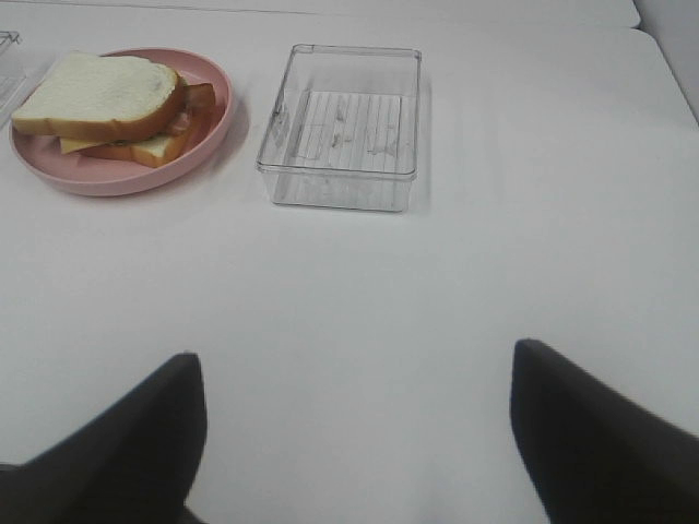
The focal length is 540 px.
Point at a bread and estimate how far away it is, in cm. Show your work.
Position in the image: (103, 98)
Endpoints: (34, 92), (183, 104)
Size in the image = √((183 − 34)² + (104 − 92)²) = 149 px
Real size ≈ 13.3 cm
Depth = focal length × real size / size in the image = 540 × 13.3 / 149 = 48.2 cm
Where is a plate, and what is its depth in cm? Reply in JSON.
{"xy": [73, 174], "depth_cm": 50.5}
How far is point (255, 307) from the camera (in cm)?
41.7
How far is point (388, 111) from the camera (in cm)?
56.8
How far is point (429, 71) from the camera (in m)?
0.61
